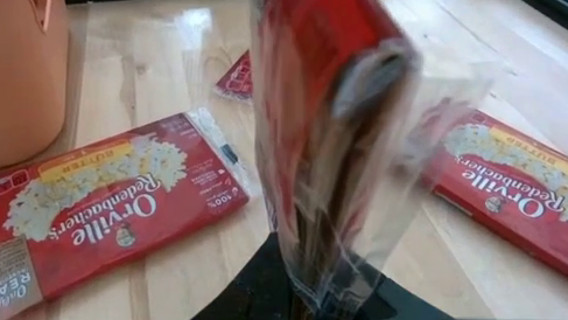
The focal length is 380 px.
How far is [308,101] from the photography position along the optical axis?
0.063m

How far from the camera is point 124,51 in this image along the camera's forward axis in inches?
14.61

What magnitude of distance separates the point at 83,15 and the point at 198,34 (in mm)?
140

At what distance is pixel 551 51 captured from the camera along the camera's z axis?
42.8 centimetres

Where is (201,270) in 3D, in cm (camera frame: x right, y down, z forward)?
(-4.9, 6.5, 21.6)

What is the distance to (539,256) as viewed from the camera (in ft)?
0.777

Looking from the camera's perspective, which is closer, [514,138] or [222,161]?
[222,161]

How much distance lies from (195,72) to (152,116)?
7.0 centimetres

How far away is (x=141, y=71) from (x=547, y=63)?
408 mm

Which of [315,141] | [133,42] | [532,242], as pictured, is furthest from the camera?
[133,42]

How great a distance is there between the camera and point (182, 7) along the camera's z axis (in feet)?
1.452

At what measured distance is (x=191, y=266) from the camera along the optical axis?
0.217 metres

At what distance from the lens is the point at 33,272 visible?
19.2 centimetres

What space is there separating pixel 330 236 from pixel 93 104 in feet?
1.002

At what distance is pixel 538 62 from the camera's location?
1.349 ft

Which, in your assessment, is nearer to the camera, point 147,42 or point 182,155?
point 182,155

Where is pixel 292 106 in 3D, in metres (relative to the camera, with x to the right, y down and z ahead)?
(0.001, -0.009, 0.068)

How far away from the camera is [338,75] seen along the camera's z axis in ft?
0.187

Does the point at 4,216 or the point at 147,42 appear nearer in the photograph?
the point at 4,216

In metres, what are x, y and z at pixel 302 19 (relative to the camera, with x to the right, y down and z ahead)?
(0.003, -0.023, 0.064)

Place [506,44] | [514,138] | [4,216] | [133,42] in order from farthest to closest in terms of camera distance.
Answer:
[506,44] > [133,42] > [514,138] > [4,216]
